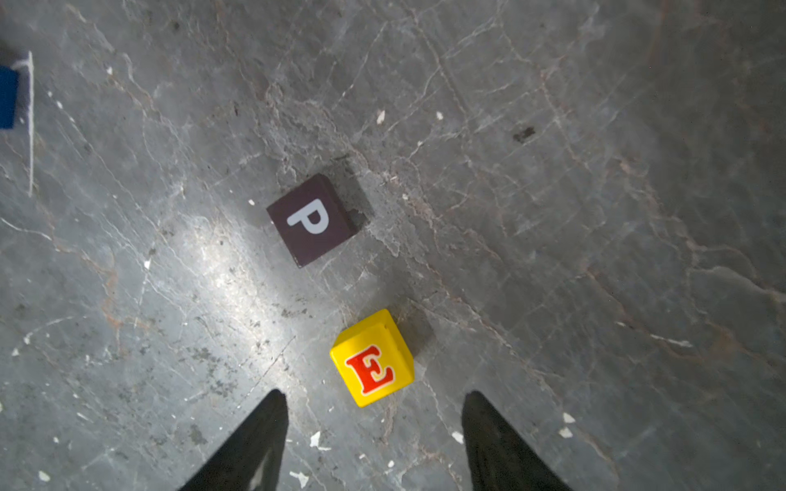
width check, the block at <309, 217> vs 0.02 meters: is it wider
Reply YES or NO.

YES

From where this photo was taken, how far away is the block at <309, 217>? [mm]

Roughly 121 millimeters from the viewpoint.

